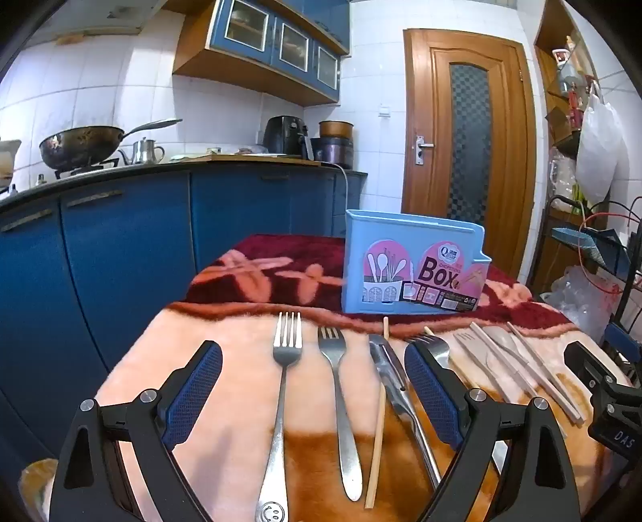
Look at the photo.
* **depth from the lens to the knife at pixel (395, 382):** 16 cm.
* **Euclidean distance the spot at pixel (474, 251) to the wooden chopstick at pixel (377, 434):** 25 cm.
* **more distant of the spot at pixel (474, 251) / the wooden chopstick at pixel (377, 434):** The spot at pixel (474, 251).
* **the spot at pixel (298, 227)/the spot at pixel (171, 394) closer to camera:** The spot at pixel (171, 394).
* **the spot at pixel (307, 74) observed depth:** 109 cm.
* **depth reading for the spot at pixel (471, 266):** 25 cm.
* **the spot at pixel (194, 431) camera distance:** 12 cm.
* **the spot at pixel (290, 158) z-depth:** 88 cm.
